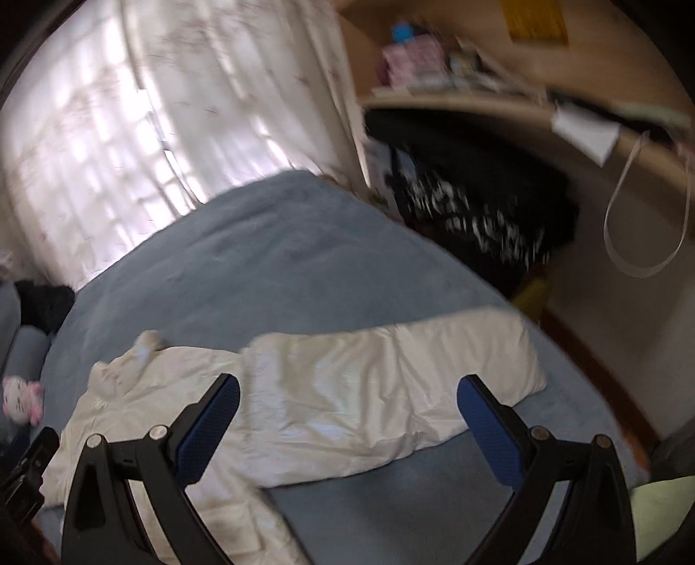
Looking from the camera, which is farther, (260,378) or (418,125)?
(418,125)

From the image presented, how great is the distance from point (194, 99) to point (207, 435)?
124.3 centimetres

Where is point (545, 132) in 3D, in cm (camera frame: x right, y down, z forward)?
(52.8, -44.7, 45.8)

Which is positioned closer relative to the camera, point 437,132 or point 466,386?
point 466,386

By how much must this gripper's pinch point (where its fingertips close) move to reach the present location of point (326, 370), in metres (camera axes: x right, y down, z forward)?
(-0.025, 0.044, 0.170)

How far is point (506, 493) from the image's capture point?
0.575 ft

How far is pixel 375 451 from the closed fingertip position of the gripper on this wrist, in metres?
0.157

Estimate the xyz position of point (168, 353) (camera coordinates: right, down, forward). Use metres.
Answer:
(-0.310, 0.093, 0.381)

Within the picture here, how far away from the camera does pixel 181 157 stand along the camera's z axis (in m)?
0.883

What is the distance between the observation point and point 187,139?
2.753ft

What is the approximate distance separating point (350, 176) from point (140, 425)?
3.822ft

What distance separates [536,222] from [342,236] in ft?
1.615

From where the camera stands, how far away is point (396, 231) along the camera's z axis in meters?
0.536

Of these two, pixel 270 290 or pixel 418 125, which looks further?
pixel 418 125

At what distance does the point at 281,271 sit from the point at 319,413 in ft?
1.075

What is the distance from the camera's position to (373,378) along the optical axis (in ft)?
0.946

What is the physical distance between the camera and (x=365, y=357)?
0.308 m

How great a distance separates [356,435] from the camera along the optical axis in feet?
0.809

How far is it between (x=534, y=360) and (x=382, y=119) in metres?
0.852

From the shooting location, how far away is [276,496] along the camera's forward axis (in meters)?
0.231

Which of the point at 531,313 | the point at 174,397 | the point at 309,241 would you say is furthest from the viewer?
the point at 531,313

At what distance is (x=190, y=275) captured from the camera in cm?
59.9

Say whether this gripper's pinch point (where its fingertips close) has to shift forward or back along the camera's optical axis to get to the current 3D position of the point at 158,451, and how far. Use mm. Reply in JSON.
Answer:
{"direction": "back", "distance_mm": 75}

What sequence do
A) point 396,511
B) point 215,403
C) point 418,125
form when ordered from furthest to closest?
point 418,125, point 396,511, point 215,403

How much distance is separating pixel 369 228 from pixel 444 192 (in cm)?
31.5

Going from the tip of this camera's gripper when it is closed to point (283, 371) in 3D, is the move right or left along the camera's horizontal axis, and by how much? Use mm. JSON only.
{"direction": "left", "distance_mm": 74}

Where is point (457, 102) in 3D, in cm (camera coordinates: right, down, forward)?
(24.9, -44.7, 44.6)
